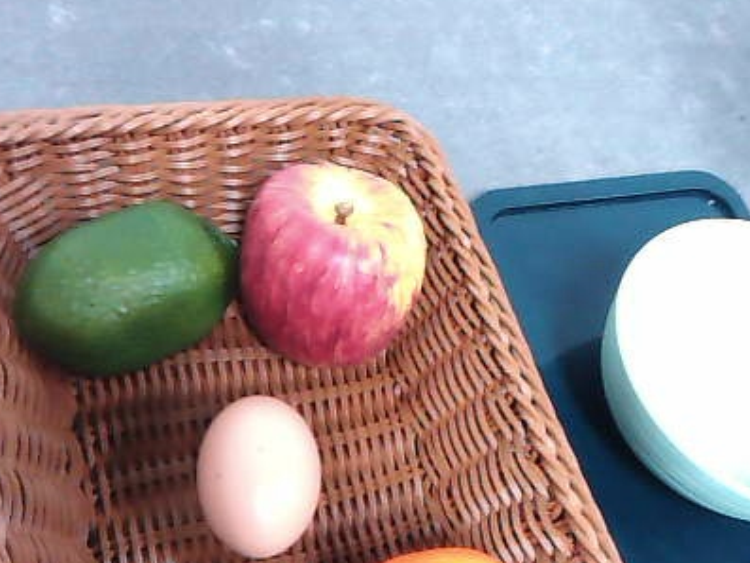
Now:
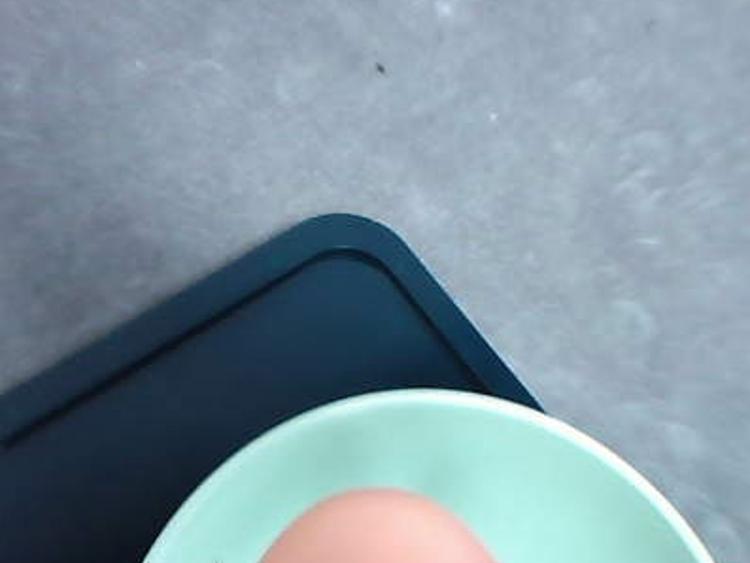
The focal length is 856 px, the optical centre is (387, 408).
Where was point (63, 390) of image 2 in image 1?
[552, 197]
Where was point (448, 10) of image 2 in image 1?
out of view
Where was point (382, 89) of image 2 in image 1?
[741, 128]
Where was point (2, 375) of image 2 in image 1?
[516, 181]
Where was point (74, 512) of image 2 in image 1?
[545, 255]
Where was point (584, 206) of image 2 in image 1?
out of view
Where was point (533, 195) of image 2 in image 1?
out of view
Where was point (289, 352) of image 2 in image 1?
hidden
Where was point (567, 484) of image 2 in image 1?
out of view
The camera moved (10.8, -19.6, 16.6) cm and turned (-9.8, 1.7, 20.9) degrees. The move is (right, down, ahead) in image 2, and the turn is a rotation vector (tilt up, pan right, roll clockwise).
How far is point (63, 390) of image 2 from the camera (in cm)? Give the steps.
Same point in image 1: (552, 197)
Lens distortion: small
Corrected for the turn = (552, 197) rotated by (9.8, -1.7, -20.9) degrees = (417, -7)
Shift in y = -7 − 390 = -397 px
Pixels from centre = -7 − 408 = -415 px
Depth = (focal length × move down − pixels from centre × move ahead) ÷ shift = (856 × (-19.6) − (-415) × 16.6) ÷ (-397) = (-16777.6 − (-6889)) ÷ (-397) = -9888.6 ÷ (-397) = 24.9 cm
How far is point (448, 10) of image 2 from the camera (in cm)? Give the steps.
Same point in image 1: out of view, so can't triangulate
Estimated depth ≈ 32.6 cm
